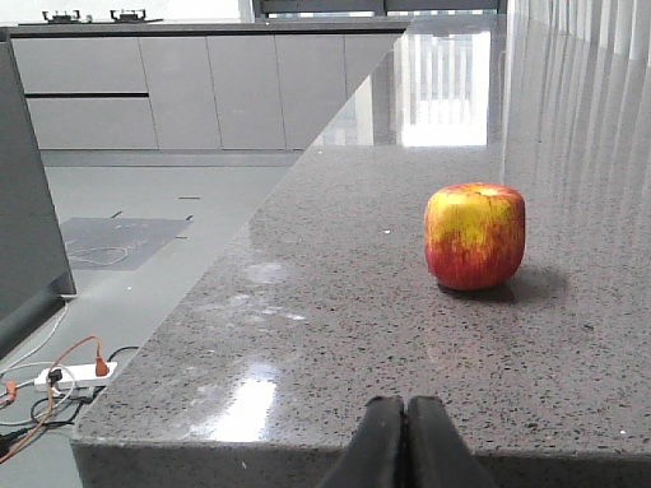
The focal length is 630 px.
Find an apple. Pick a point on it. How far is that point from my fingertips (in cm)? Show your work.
Where the fingertips would meet: at (406, 443), depth ≈ 12.0 cm
Apple: at (475, 236), depth ≈ 39.1 cm
Forward = object depth − fingertip depth = 39.1 − 12.0 = 27.1 cm
Right of the fingertips ≈ 4.4 cm
Down from the fingertips ≈ -6.2 cm
Distance = √(forward² + right² + down²) = √(27.1² + 4.4² + (-6.2)²) = 28.1 cm
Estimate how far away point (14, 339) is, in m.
2.082
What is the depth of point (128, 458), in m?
0.288
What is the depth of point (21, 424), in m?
1.689
